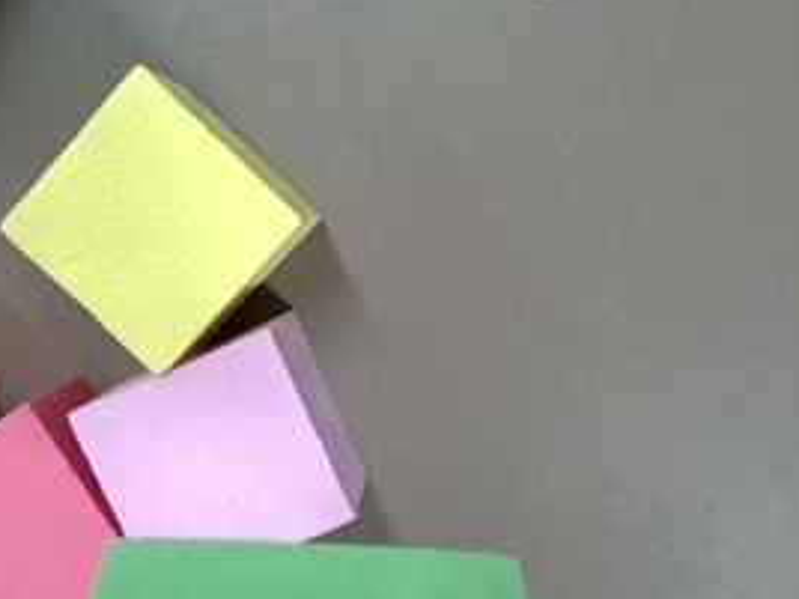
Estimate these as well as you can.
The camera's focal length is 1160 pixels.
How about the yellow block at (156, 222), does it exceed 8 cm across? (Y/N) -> N.
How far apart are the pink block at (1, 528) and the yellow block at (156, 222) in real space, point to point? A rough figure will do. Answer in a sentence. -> distance from the pink block at (1, 528) to the yellow block at (156, 222) is roughly 10 cm
